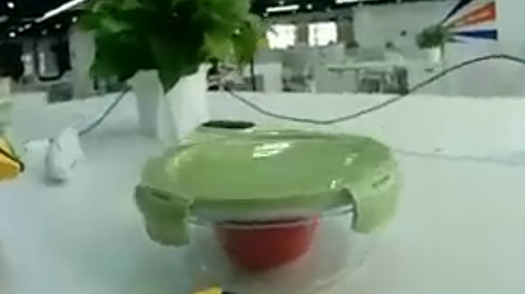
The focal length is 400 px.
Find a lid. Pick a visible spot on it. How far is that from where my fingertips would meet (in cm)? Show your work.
Where the fingertips would meet: at (308, 269), depth ≈ 12.8 cm
Lid: at (263, 187), depth ≈ 21.1 cm
Ahead = object depth − fingertip depth = 21.1 − 12.8 = 8.3 cm
Right of the fingertips ≈ -1.8 cm
Down from the fingertips ≈ -1.3 cm
Distance = √(ahead² + right² + down²) = √(8.3² + (-1.8)² + (-1.3)²) = 8.6 cm
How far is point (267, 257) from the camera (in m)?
0.24
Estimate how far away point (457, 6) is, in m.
5.31
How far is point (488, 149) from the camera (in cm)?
48.9
